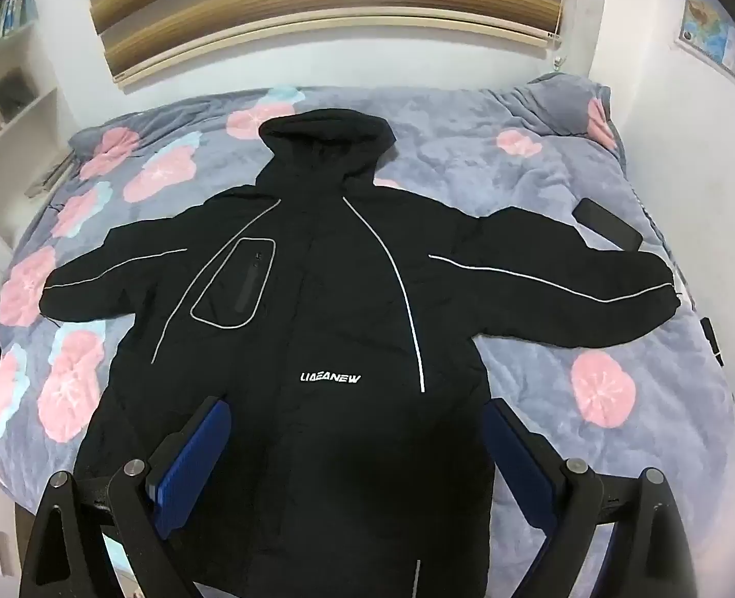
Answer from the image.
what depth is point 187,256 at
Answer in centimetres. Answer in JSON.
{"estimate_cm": 47.7}
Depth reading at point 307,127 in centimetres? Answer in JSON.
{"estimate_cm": 59.8}
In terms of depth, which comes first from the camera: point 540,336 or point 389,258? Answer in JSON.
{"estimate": "point 540,336"}
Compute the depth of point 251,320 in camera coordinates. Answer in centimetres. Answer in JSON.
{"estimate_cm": 41.8}
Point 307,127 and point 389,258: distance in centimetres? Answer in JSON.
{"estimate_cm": 37.2}
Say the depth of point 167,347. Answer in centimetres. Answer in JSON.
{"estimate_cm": 39.1}
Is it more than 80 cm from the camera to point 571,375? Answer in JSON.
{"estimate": false}
